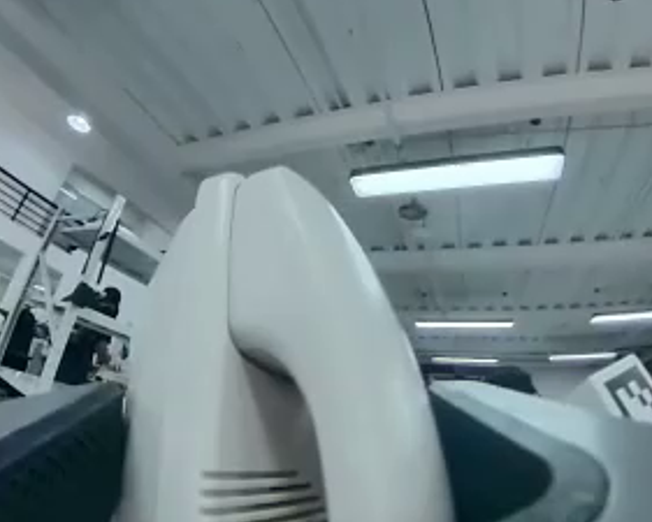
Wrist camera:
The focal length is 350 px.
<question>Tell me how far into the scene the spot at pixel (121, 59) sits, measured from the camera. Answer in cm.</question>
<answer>172.8</answer>
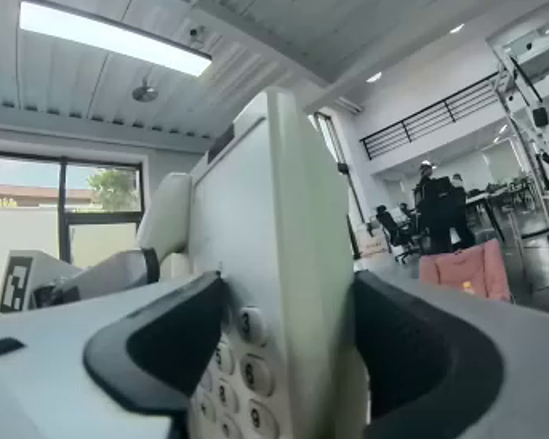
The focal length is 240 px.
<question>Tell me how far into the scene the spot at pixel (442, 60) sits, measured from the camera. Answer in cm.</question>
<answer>529.2</answer>
